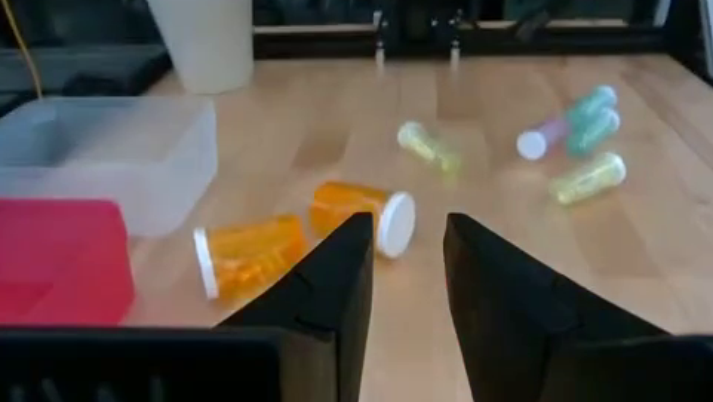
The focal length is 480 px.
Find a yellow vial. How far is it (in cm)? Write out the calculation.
Location: (596, 177)
Edges: (555, 197), (623, 163)
Apparent size = √((623 - 555)² + (197 - 163)²) = 76 px
Actual size ≈ 5.9 cm
Depth = focal length × actual size / apparent size = 480 × 5.9 / 76 = 37.3 cm
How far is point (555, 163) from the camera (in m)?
0.413
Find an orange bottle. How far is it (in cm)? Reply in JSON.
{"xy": [340, 199], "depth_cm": 32.8}
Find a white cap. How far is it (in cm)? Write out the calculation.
Location: (396, 221)
Edges: (388, 257), (404, 192)
Apparent size = √((404 - 388)² + (257 - 192)²) = 67 px
Actual size ≈ 4.4 cm
Depth = focal length × actual size / apparent size = 480 × 4.4 / 67 = 31.5 cm
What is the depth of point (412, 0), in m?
0.657
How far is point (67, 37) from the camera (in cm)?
326.4
